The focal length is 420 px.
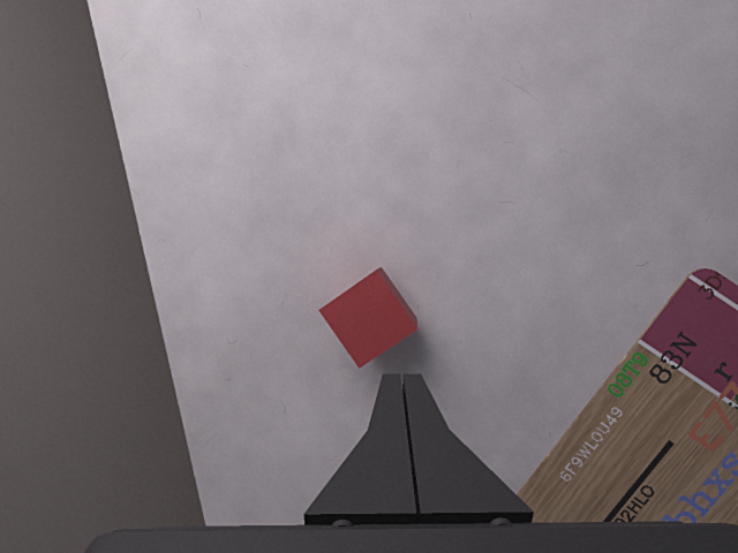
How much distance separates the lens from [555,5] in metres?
0.260

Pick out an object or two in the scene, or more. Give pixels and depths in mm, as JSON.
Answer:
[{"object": "cube", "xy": [369, 317], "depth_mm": 241}]

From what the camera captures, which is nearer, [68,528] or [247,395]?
[247,395]

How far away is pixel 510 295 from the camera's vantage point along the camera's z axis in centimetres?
27.3

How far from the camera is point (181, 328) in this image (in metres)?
0.297

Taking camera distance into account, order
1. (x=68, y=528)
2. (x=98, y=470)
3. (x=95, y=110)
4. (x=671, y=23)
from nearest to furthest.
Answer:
(x=671, y=23) → (x=68, y=528) → (x=98, y=470) → (x=95, y=110)

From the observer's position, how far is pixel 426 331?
28.0cm

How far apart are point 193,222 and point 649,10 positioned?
12.64 inches

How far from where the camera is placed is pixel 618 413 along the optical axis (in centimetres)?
26.9

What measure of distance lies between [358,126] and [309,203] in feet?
0.197

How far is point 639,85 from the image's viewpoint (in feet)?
0.847

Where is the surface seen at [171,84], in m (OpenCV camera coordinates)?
(-0.136, -0.132, 0.287)

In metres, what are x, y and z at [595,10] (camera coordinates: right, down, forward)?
(0.140, -0.164, 0.258)

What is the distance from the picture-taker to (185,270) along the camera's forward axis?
294mm

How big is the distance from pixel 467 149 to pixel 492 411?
174 millimetres

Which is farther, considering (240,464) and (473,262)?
(240,464)

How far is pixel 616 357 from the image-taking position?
26.9 centimetres

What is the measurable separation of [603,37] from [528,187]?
0.101 metres
